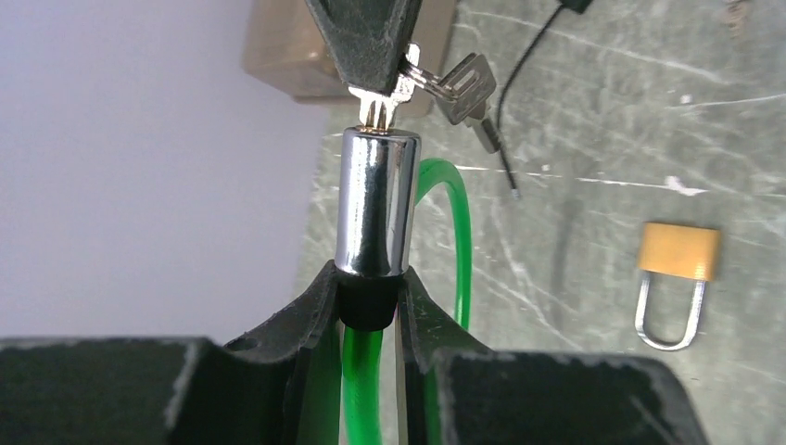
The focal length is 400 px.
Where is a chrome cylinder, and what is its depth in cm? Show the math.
Pixel: (380, 155)
Edge pixels: (372, 276), (381, 133)
Size in the image = √((381 - 372)² + (276 - 133)²) = 143 px
Physical size ≈ 3.9 cm
Distance from the camera = focal length × physical size / size in the image = 400 × 3.9 / 143 = 10.9 cm
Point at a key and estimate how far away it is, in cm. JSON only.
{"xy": [377, 104], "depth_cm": 10.5}
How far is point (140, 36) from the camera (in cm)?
53.7
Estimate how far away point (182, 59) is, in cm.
57.9
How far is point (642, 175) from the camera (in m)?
0.392
